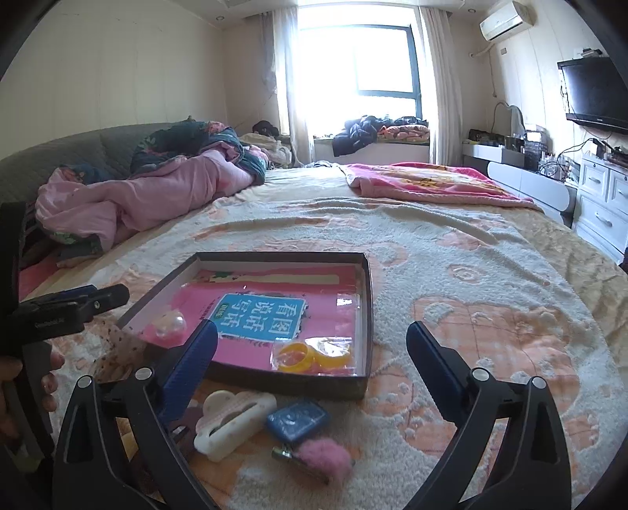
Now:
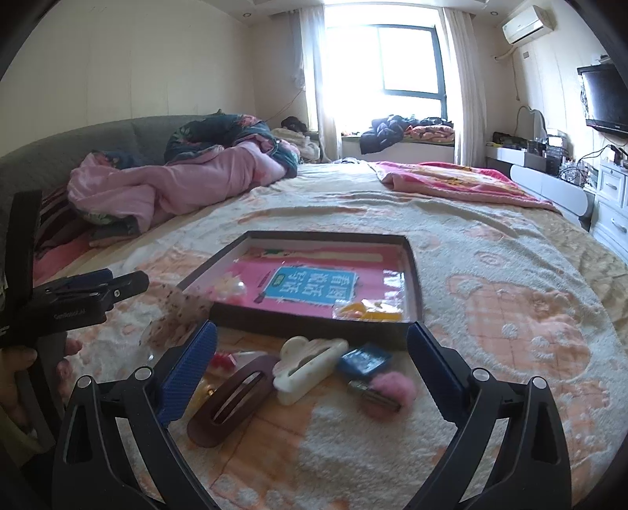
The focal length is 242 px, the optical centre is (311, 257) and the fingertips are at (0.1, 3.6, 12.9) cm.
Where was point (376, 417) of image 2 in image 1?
[305, 485]
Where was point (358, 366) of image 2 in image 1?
[284, 430]
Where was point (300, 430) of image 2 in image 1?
[226, 489]
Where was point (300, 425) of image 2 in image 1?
[226, 484]
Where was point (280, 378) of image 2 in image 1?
[200, 437]
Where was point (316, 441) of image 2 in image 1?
[242, 502]
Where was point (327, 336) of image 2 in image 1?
[257, 388]
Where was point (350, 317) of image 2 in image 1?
[287, 363]
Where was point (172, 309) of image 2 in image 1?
[111, 348]
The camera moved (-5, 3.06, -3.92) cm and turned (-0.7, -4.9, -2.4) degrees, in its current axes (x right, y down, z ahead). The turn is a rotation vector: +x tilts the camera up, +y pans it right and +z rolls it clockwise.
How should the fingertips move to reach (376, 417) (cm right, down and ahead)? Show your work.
Match in image 1: (305, 485)
Lens distortion: too large to triangulate
Estimated depth: about 15.0 cm
Right of the camera: about 5.0 cm
Down from the camera: about 12.2 cm
From the fingertips = (right, down, depth) - fingertips = (5.0, 12.2, 15.0) - (0.1, 3.6, 12.9) = (4.9, 8.6, 2.1) cm
Between the fingers? no
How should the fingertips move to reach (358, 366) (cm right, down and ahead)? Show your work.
Match in image 1: (284, 430)
Lens distortion: too large to triangulate
Estimated depth: about 17.9 cm
Right of the camera: about 3.8 cm
Down from the camera: about 8.8 cm
From the fingertips = (right, down, depth) - fingertips = (3.8, 8.8, 17.9) - (0.1, 3.6, 12.9) = (3.7, 5.2, 5.0) cm
Between the fingers? no
